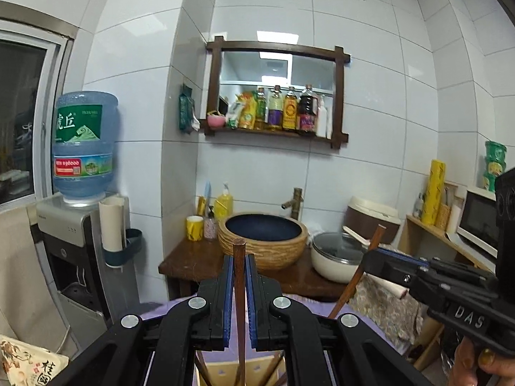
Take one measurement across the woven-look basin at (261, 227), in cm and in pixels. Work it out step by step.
True size ≈ 33.8 cm
Edges: (218, 233), (303, 248)
Size in the image = √((303 - 218)² + (248 - 233)²) = 86 px
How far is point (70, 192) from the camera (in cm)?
60.8
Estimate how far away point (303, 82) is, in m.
0.99
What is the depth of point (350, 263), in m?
0.69
